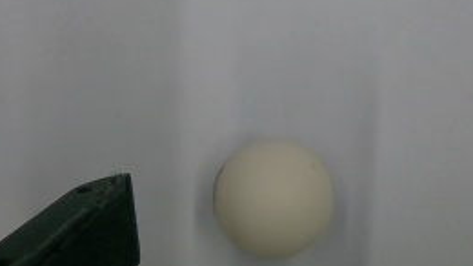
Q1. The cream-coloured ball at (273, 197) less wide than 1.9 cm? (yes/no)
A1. No.

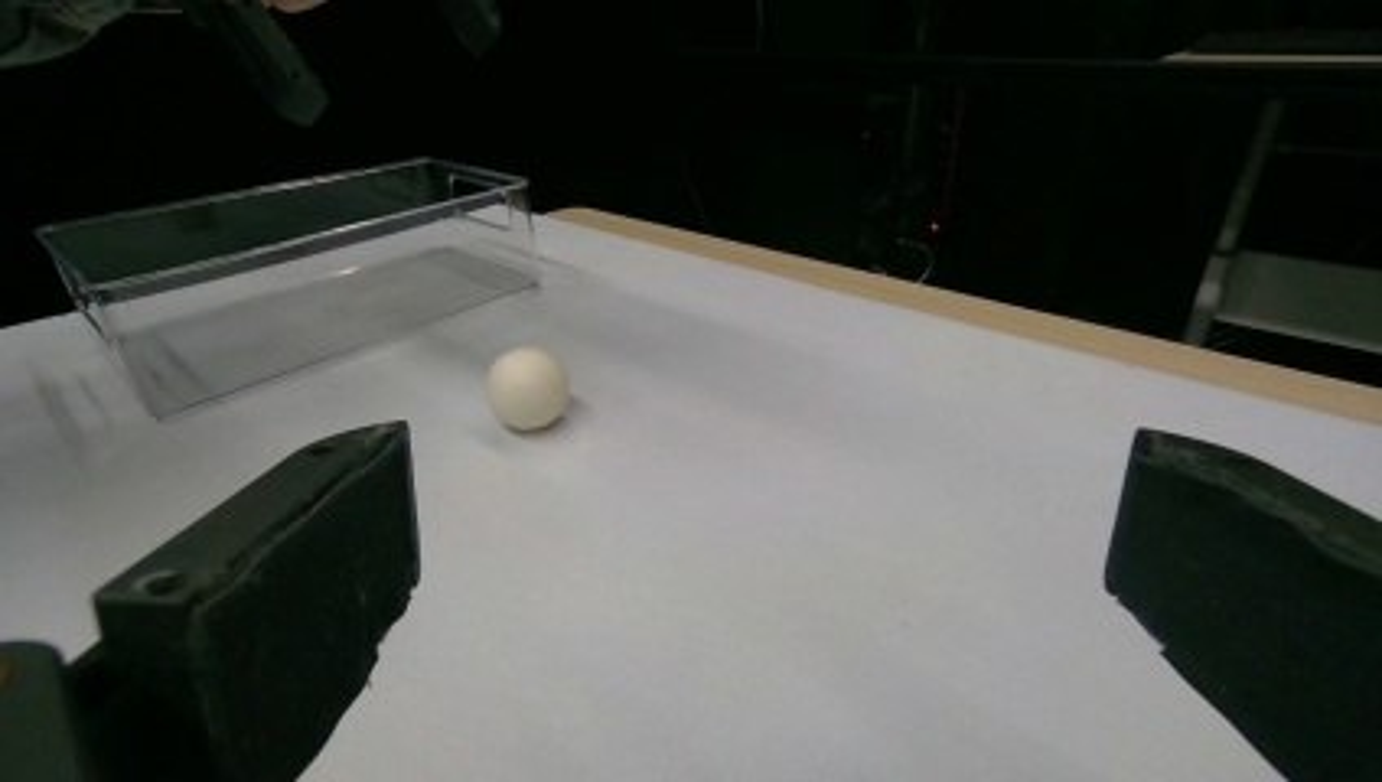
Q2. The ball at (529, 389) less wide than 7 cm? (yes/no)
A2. Yes.

